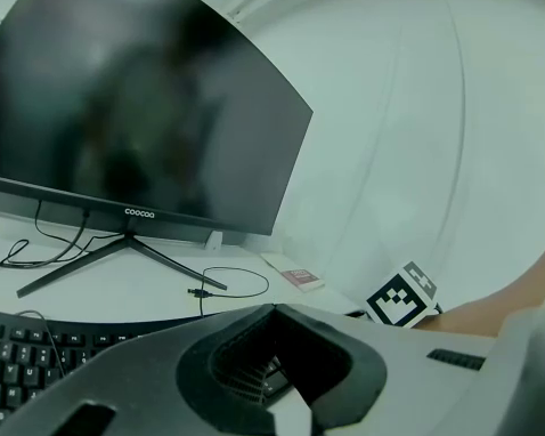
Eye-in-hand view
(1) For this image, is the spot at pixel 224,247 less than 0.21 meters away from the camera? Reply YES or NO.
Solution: NO
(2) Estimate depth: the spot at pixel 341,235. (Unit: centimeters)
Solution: 56.1 centimeters
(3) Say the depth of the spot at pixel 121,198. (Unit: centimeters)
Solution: 19.1 centimeters
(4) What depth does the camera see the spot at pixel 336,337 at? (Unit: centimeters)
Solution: 6.5 centimeters
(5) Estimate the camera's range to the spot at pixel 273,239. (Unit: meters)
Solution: 0.617 meters
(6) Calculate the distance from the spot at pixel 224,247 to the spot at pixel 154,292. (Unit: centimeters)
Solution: 29.9 centimeters
